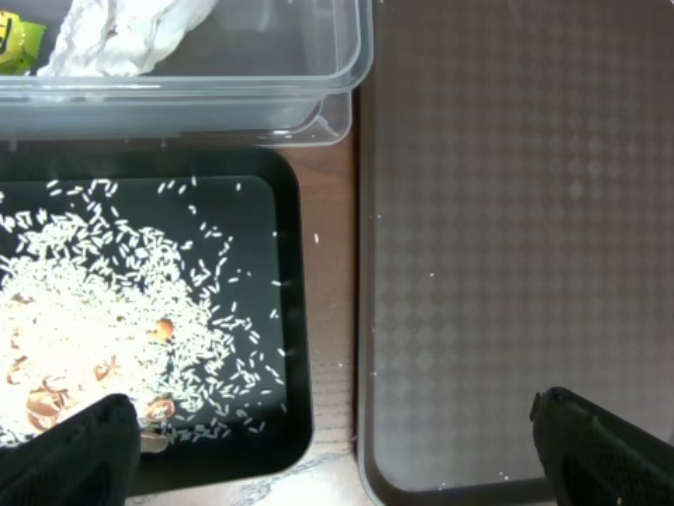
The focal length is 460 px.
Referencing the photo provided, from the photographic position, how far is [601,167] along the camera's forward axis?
1.169 ft

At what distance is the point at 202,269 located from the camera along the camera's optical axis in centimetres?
28.6

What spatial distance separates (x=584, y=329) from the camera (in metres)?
0.351

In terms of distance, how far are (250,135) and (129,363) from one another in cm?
15.9

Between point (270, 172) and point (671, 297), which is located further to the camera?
point (671, 297)

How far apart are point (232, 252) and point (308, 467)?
0.150 meters

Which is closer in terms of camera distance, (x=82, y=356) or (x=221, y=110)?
(x=221, y=110)

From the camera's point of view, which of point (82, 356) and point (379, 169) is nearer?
point (82, 356)

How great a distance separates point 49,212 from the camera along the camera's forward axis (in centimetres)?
26.6

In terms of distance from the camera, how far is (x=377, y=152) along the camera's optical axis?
0.314m

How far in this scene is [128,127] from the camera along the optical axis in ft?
0.840

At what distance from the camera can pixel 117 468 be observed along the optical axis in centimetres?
9.0

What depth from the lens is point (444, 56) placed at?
1.074 feet

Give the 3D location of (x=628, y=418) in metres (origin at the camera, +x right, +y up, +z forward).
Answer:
(0.230, -0.130, 0.359)

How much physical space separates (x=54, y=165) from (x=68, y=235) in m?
0.042

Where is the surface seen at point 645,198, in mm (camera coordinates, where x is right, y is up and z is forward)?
(247, 43, 365)

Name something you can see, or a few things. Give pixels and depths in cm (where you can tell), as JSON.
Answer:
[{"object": "clear container", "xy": [160, 97]}, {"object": "black tray", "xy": [287, 281], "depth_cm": 29.8}]

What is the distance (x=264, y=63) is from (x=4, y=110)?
0.489ft
